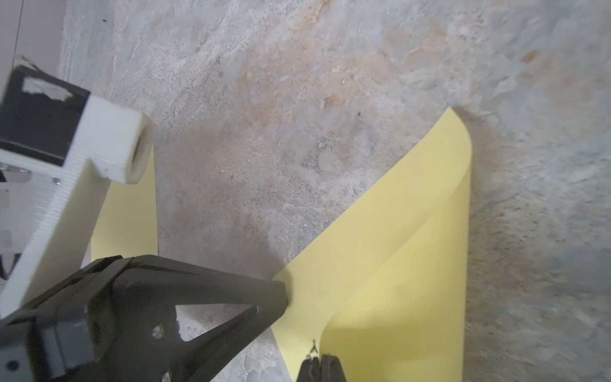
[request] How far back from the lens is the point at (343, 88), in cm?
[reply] 16.6 centimeters
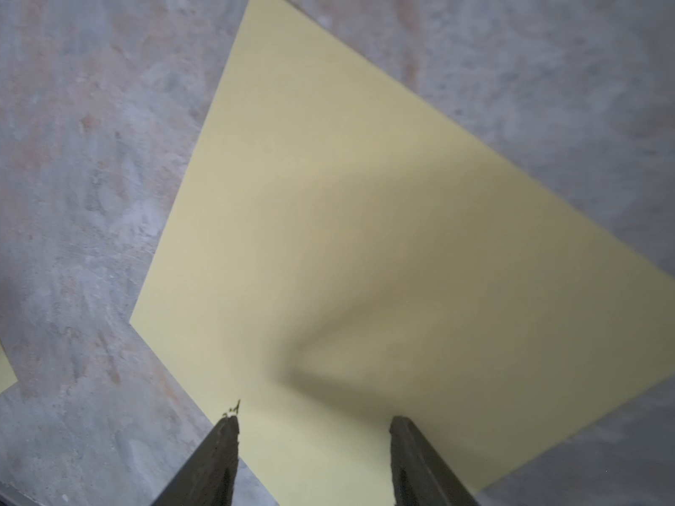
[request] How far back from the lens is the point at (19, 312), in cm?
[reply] 17.7 centimeters
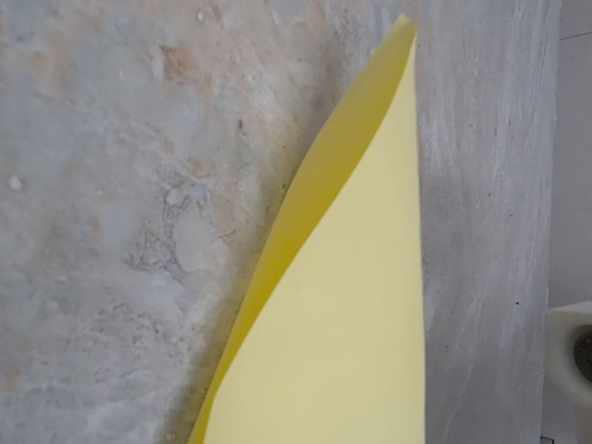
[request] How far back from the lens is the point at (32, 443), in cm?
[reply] 6.2 centimeters
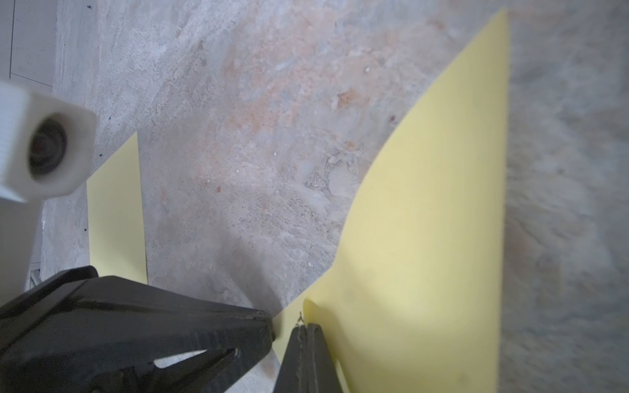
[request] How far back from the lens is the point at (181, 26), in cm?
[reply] 17.1 centimeters
